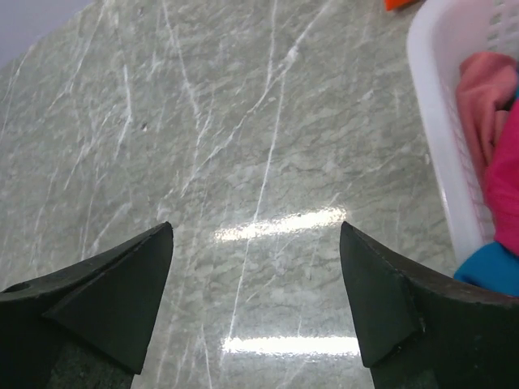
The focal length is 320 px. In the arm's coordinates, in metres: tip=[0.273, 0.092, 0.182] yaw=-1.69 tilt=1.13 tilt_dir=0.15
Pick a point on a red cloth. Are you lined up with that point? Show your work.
Red cloth: at (501, 176)
Spot straight below the gripper: (353, 242)
Gap right in the picture: about 0.109 m
Gap up in the picture: about 0.034 m
Picture right, in the arm's axes = (cos(yaw), sin(yaw)) = (cos(-1.69), sin(-1.69)) = (-0.119, -0.993)
Picture up, in the arm's axes = (-sin(yaw), cos(yaw)) = (0.993, -0.119)
Move = gap right * picture right + gap up * picture up = 0.109 * (-0.119, -0.993) + 0.034 * (0.993, -0.119) = (0.021, -0.112) m
Goal = tip + move = (0.273, 0.092) + (0.021, -0.112) = (0.294, -0.020) m
Distance to move = sqrt(0.021^2 + (-0.112)^2) = 0.114 m
Lined up (within 0.02 m)? 0.114 >= 0.02, so no
